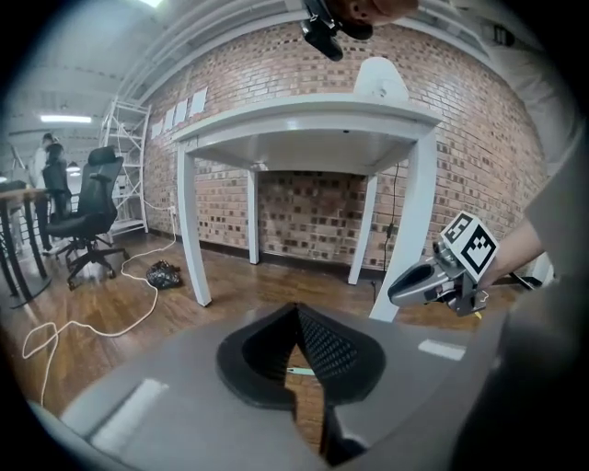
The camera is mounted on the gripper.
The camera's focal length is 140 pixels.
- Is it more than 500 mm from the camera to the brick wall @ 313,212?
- yep
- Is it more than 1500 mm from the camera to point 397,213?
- nope
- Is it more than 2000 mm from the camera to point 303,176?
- nope
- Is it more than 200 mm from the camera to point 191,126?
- yep
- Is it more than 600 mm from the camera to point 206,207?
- yep
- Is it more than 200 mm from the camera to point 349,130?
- yep
